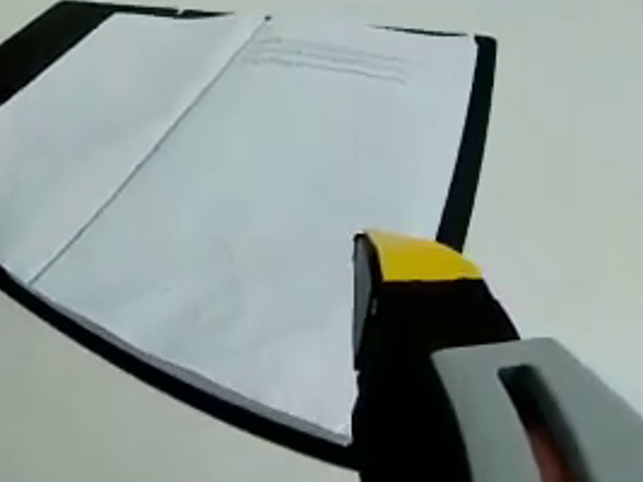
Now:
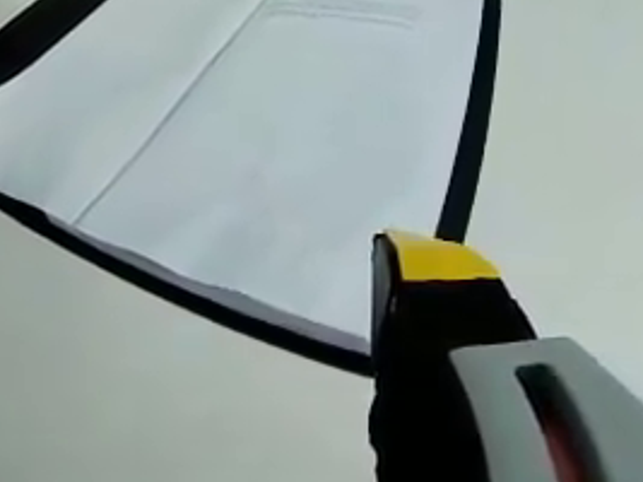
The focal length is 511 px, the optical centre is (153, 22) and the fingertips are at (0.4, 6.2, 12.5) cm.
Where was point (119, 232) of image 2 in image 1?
[78, 298]
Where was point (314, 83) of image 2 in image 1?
[293, 138]
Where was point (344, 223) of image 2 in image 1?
[318, 294]
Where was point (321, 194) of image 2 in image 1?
[294, 259]
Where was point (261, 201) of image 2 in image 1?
[231, 266]
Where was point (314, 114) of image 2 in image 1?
[291, 173]
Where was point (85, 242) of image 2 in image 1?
[46, 304]
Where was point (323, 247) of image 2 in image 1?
[297, 324]
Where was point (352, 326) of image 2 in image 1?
[320, 418]
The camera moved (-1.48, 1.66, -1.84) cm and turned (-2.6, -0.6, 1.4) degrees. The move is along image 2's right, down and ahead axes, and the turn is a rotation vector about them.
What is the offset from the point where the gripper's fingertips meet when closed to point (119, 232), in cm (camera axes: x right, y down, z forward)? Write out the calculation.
In image 1: (78, 298)
Lens distortion: too large to triangulate
Estimated depth ≈ 26.4 cm
Right of the camera ≈ -1.9 cm
Down from the camera ≈ 11.6 cm
Offset = (right, down, depth) − fingertips = (-1.9, 11.6, 26.4) − (0.4, 6.2, 12.5) = (-2.3, 5.4, 13.9) cm
Between the fingers? no
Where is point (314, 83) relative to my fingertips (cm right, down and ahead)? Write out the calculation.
In image 1: (293, 138)
Lens distortion: too large to triangulate
Estimated depth ≈ 32.6 cm
Right of the camera ≈ 10.7 cm
Down from the camera ≈ 4.0 cm
Offset = (right, down, depth) − fingertips = (10.7, 4.0, 32.6) − (0.4, 6.2, 12.5) = (10.3, -2.2, 20.1) cm
Between the fingers? no
